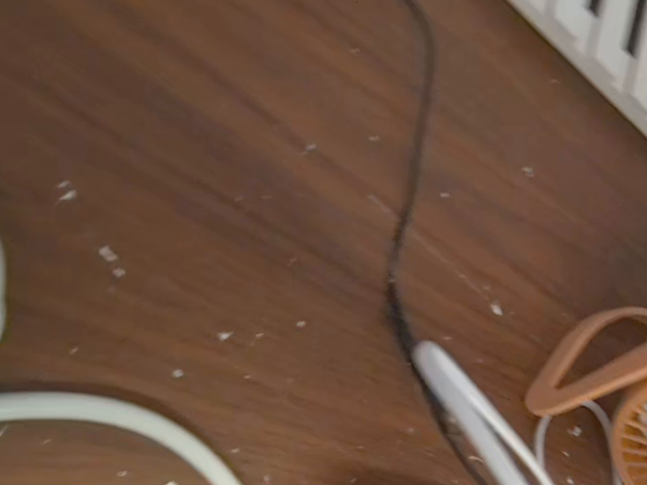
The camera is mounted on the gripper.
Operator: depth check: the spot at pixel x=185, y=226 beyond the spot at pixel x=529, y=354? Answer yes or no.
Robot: no
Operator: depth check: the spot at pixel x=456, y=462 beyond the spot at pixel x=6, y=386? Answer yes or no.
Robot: yes
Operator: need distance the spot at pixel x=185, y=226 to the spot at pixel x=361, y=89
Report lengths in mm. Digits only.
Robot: 94
